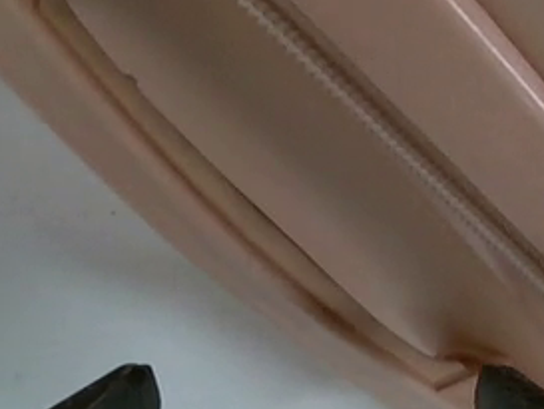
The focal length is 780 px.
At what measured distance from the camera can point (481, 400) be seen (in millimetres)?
139

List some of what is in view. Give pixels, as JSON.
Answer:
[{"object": "recessed handle", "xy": [240, 182]}]

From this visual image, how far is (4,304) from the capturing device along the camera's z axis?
19.0 cm

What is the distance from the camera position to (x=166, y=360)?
0.695 feet

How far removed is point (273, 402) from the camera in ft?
0.748

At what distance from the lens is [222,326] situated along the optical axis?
223 millimetres

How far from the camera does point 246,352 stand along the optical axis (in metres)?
0.226

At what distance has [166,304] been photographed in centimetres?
21.5

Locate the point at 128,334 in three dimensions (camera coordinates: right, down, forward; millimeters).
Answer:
(-38, 34, 207)

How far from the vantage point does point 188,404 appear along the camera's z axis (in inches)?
8.37
